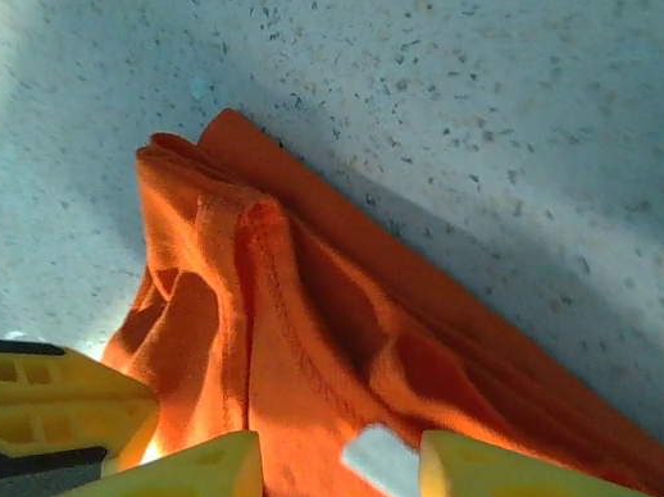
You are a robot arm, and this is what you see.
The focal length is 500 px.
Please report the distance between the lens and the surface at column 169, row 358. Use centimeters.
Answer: About 18.8cm
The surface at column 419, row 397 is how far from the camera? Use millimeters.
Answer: About 116mm
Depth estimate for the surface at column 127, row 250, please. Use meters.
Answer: About 0.235m
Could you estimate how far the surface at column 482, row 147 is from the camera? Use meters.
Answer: About 0.135m
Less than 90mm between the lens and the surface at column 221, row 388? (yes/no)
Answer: No
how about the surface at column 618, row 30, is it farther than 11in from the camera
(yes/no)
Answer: No
